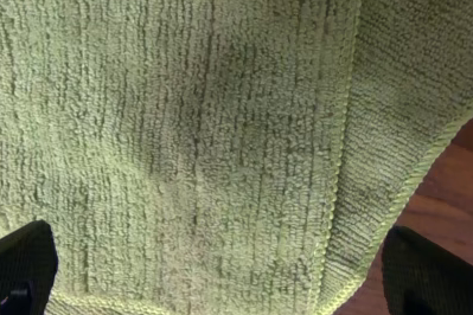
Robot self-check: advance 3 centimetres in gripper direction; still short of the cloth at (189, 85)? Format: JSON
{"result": true}

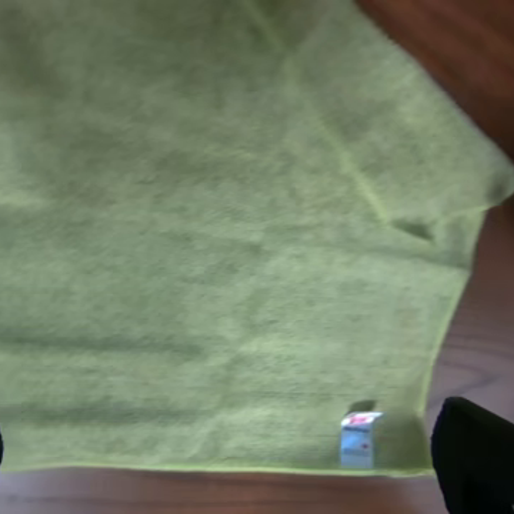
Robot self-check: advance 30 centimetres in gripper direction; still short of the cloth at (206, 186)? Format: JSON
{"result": false}

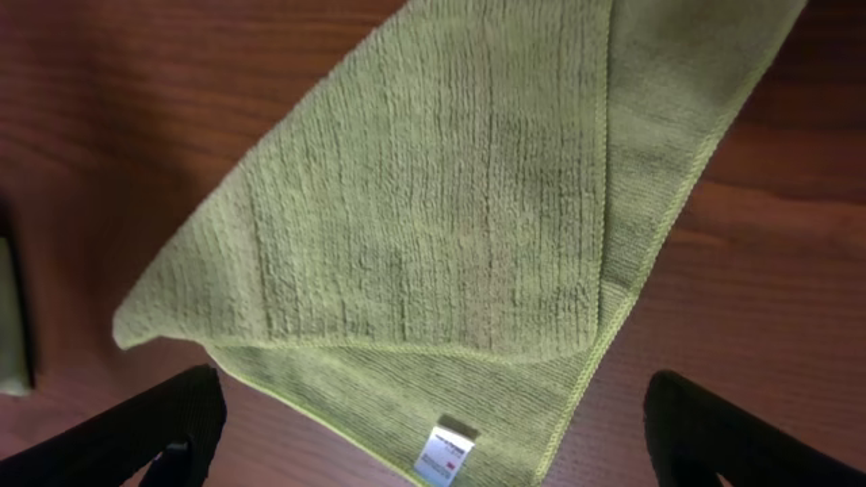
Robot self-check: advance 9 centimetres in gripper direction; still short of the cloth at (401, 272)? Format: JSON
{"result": true}

